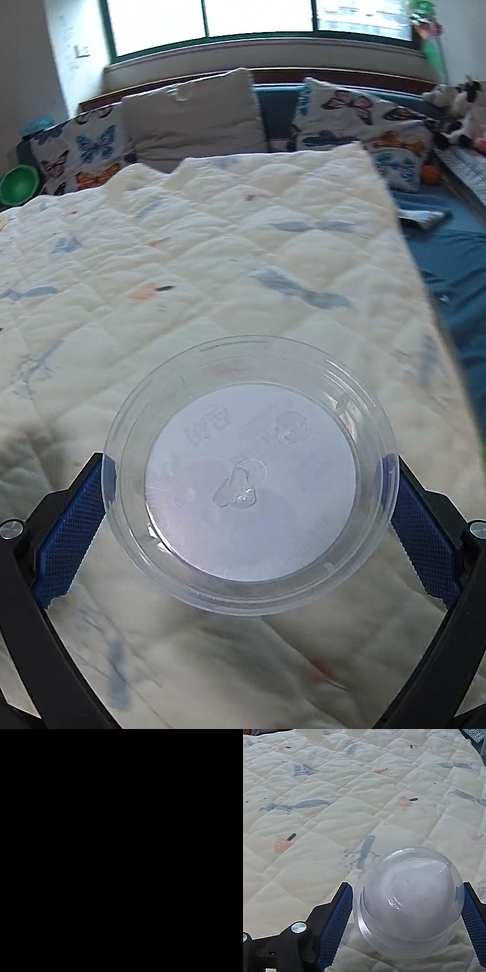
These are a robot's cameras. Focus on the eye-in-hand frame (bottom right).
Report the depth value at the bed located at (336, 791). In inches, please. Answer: Roughly 12.1 inches.
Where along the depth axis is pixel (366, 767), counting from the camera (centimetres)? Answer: Estimated at 35.2 centimetres.
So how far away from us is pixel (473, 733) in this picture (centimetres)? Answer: Around 105.9 centimetres.
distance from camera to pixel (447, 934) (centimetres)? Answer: Maybe 11.9 centimetres.
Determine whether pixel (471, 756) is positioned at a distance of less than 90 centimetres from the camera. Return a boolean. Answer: True
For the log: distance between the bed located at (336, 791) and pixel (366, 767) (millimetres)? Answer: My estimate is 85 millimetres.
